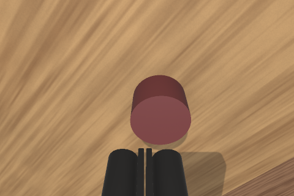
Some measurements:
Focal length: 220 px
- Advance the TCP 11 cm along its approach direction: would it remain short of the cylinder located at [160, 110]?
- no
